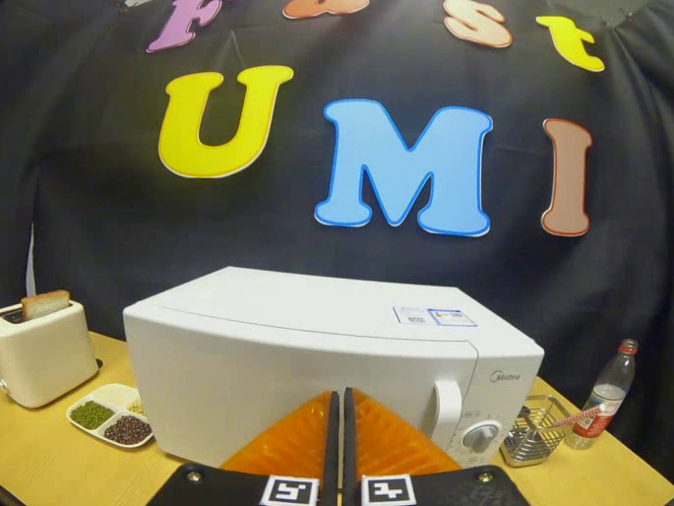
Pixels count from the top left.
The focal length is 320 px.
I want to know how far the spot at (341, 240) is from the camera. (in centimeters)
62.8 cm
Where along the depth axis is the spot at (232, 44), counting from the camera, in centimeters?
61.8 cm
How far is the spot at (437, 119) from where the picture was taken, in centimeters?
58.9 cm
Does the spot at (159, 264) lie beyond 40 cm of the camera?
yes
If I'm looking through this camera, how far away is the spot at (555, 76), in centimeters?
54.1 cm
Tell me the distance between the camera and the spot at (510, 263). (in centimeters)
59.0 cm
